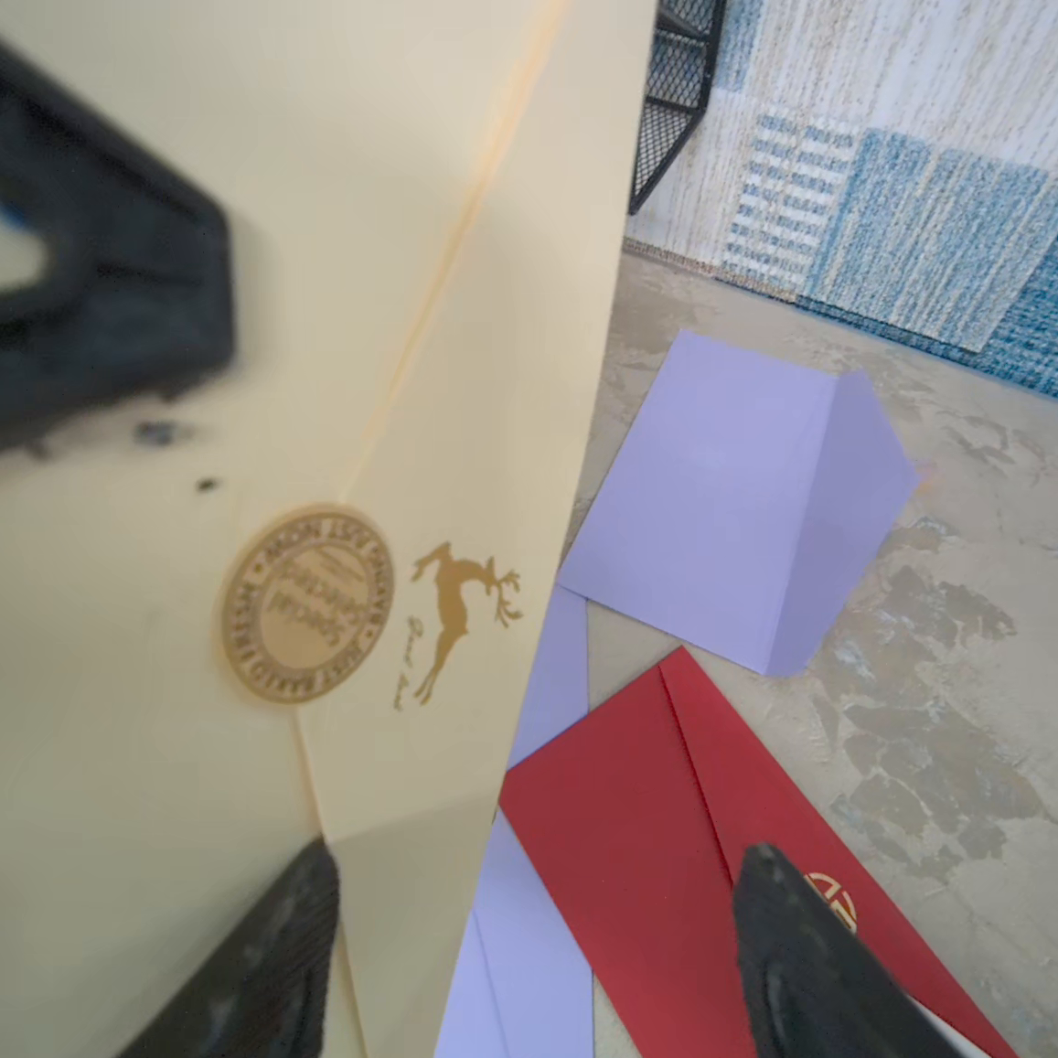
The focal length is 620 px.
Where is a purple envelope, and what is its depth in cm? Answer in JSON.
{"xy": [761, 482], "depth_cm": 36.6}
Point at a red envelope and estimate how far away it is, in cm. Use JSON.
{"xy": [645, 797], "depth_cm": 26.5}
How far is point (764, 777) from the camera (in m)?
0.27
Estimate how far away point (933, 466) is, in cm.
37.7
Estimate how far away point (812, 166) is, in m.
0.43
